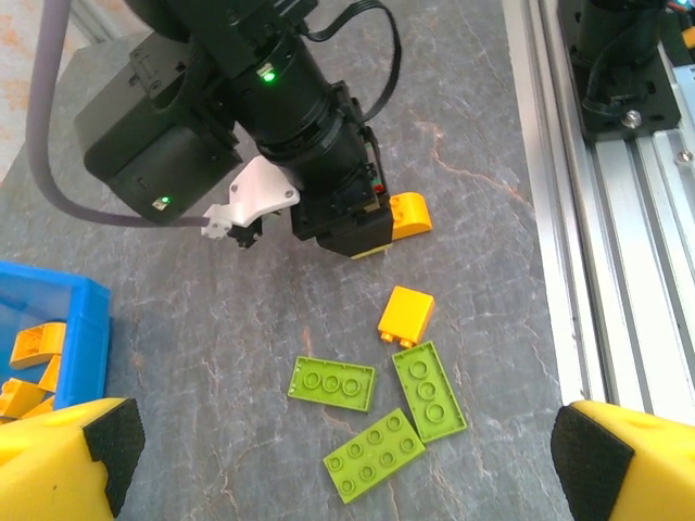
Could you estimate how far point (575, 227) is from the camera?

~13.3 inches

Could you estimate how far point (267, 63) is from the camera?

~8.0 inches

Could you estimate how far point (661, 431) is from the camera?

~2.9 inches

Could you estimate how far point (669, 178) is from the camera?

~13.0 inches

